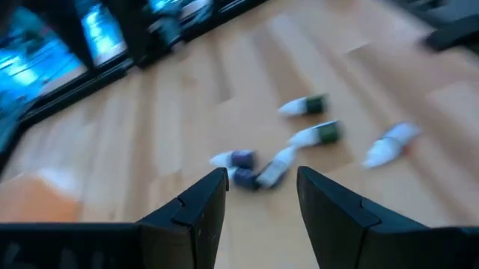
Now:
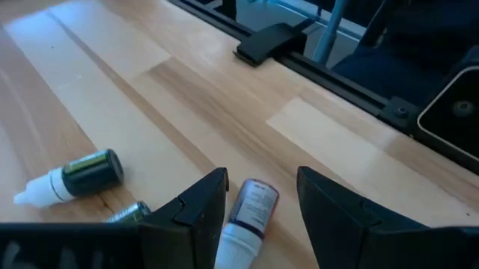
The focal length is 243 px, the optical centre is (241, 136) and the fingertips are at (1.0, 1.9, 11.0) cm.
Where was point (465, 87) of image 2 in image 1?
out of view
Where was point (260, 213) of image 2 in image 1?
[399, 144]
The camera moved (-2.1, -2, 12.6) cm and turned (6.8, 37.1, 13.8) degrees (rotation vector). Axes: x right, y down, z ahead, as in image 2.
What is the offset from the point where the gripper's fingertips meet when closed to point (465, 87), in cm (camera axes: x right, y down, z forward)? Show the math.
Same point in image 1: out of view, so can't triangulate
Estimated depth ≈ 11.5 cm
Right of the camera = (x − centre x) × depth / focal length = (465 − 241) × 11.5 / 243 = 10.6 cm
Down from the camera = (y − centre y) × depth / focal length = (87 − 136) × 11.5 / 243 = -2.3 cm
Offset = (right, down, depth) − fingertips = (10.6, -2.3, 11.5) − (1.0, 1.9, 11.0) = (9.6, -4.2, 0.5) cm
Would closing now pinch that exact spot? no
